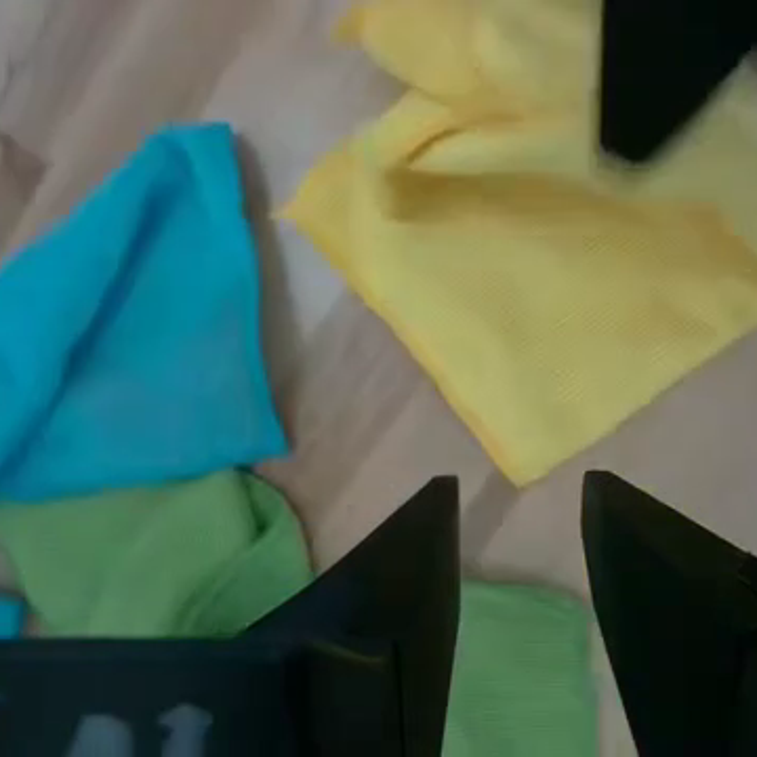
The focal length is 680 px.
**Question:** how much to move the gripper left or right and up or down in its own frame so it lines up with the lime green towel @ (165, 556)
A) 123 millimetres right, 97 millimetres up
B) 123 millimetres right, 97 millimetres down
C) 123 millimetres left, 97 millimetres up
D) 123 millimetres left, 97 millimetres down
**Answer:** D

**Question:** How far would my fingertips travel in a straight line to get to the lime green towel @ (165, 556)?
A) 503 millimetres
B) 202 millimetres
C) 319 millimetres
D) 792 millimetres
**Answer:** B

